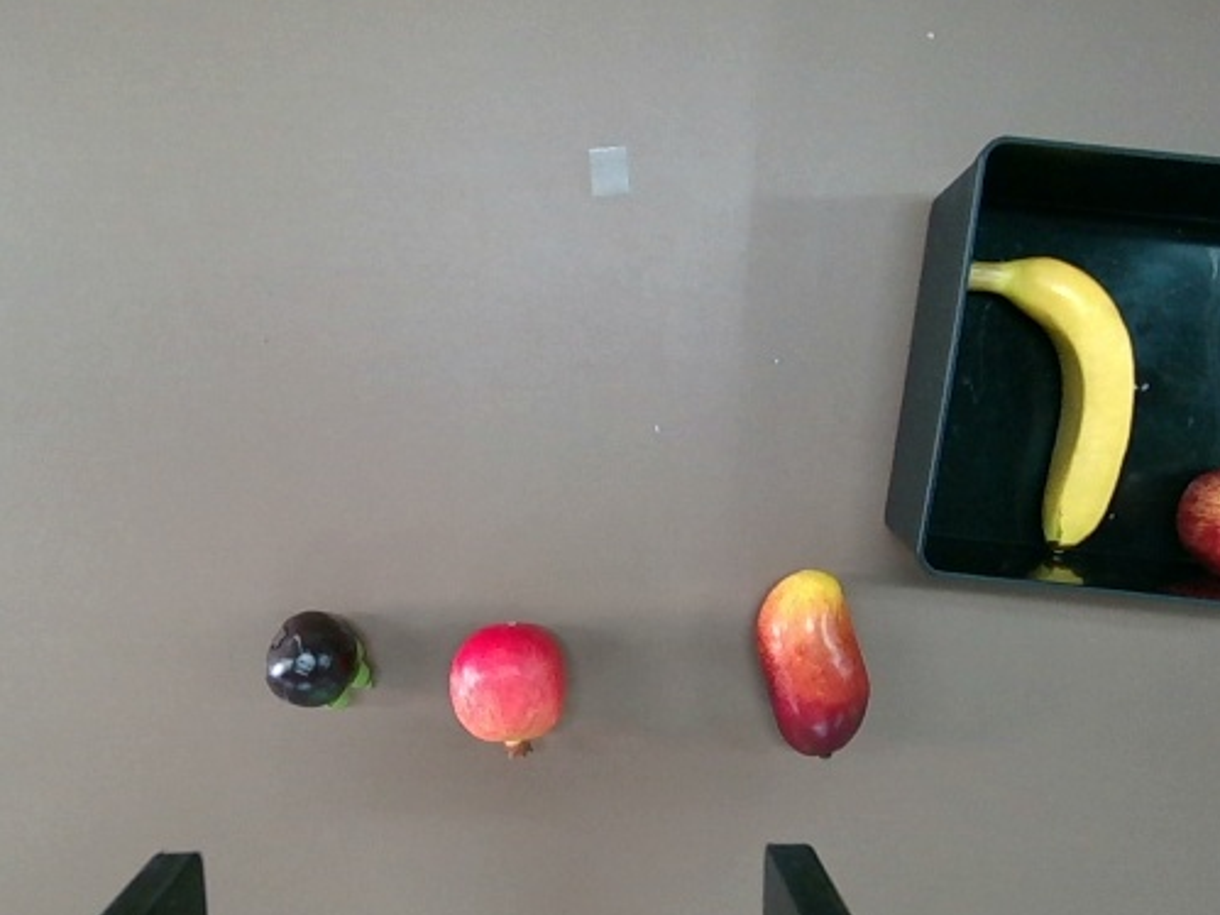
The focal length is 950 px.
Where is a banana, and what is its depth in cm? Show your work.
Pixel: (1050, 292)
Edge pixels: (1033, 257), (1107, 503)
Apparent size = √((1107 − 1033)² + (503 − 257)²) = 257 px
Actual size ≈ 16.0 cm
Distance = focal length × actual size / apparent size = 950 × 16.0 / 257 = 59.1 cm
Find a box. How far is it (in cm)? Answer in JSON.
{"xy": [1204, 245], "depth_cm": 59.7}
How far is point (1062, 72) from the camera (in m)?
0.588
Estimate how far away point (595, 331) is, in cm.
62.2
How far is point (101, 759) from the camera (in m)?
0.681
